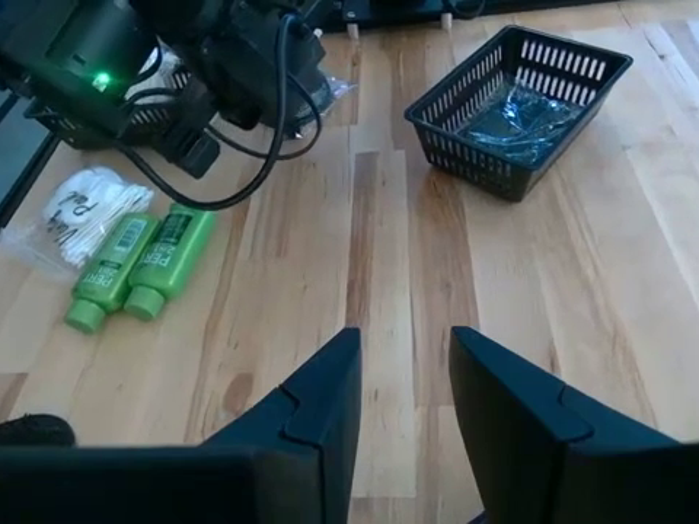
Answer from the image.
Prompt: Please identify which of the green bottle at (101, 290) and the black basket at (570, 70) is nearest the camera.
Response: the green bottle

Prompt: Please estimate the real-world length of the green bottle at (101, 290), taking its longest visible dimension.
Response: 98 mm

